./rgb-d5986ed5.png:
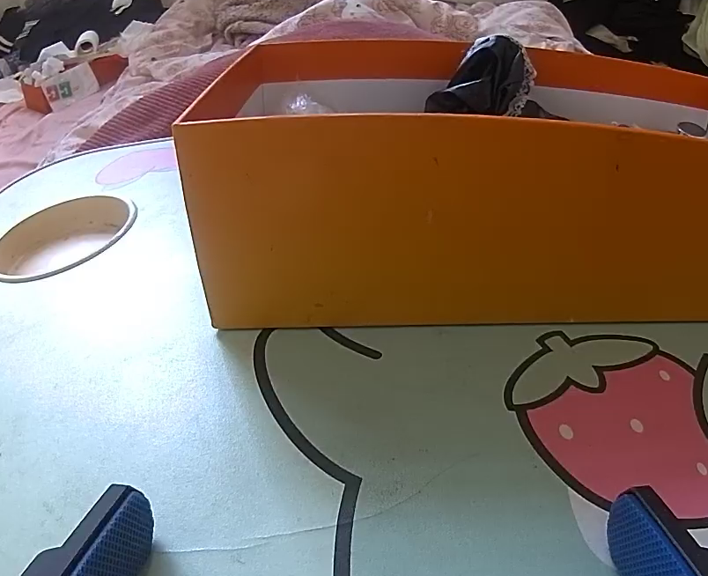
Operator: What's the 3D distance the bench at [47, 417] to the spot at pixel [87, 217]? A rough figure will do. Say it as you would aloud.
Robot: Fourteen centimetres.
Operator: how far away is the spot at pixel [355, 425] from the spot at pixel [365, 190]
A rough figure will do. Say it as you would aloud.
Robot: Six centimetres.
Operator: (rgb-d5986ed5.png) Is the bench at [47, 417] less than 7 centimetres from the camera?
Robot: No.
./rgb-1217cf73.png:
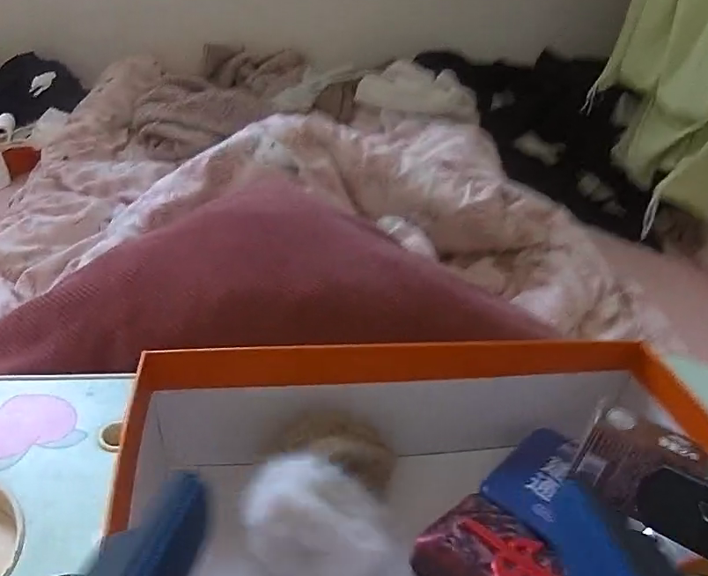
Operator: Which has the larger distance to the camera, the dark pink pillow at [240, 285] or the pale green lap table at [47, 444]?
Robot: The dark pink pillow.
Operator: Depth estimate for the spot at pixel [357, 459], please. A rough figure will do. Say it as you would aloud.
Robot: Twenty-one centimetres.
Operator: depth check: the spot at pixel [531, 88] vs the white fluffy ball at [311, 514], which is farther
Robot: The spot at pixel [531, 88].
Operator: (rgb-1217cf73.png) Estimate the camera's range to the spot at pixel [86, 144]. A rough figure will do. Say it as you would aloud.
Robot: Ninety centimetres.
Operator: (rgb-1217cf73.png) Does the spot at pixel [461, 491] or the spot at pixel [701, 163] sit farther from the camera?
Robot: The spot at pixel [701, 163].
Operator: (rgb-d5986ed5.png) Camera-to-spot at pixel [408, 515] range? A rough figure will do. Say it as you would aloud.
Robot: Eleven centimetres.
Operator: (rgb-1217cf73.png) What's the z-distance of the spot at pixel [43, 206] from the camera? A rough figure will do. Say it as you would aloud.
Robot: Seventy-two centimetres.
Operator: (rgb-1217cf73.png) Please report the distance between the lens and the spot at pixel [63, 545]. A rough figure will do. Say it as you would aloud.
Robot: Nineteen centimetres.
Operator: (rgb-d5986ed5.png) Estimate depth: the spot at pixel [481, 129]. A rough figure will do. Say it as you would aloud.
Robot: Thirteen centimetres.
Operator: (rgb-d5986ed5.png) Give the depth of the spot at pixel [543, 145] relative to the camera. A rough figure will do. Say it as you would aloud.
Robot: Thirteen centimetres.
